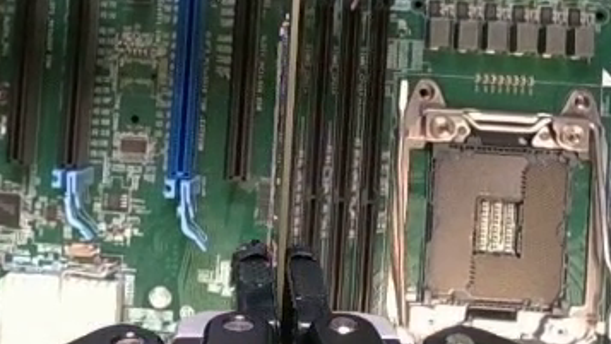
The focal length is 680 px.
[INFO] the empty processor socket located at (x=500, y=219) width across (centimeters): 4.7
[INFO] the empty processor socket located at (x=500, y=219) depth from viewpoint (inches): 9.6
